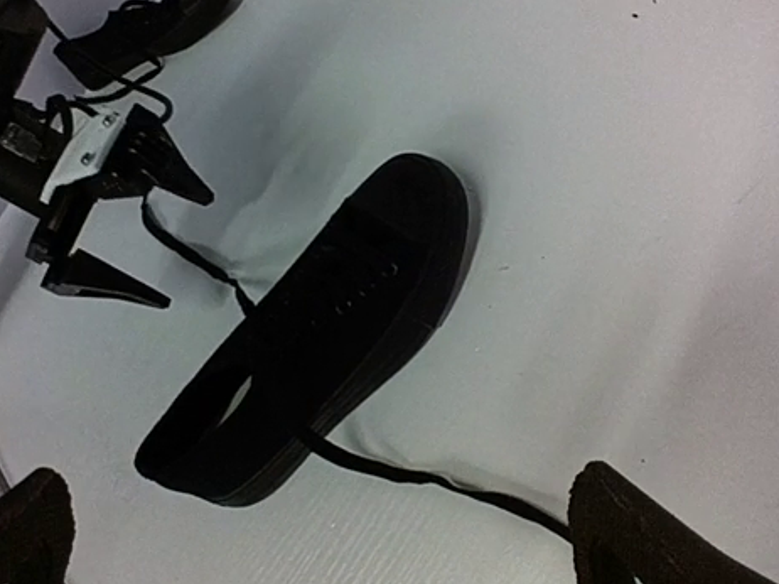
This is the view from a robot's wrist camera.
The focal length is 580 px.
- range to the shoe located at 365,294 (m): 0.319
- the shoe located at 365,294 horizontal side vs hand: right
